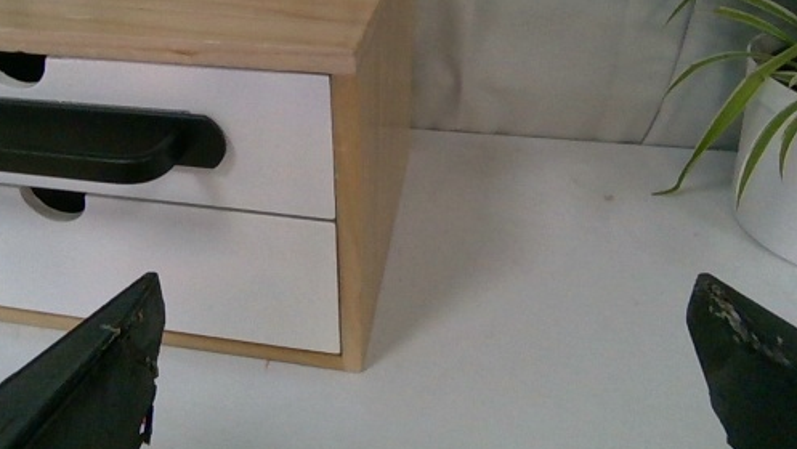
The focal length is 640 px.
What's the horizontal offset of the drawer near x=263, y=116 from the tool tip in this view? 5.4 cm to the left.
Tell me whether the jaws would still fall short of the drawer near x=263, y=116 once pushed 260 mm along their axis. No.
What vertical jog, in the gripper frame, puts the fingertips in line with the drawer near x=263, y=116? 6.6 cm down.
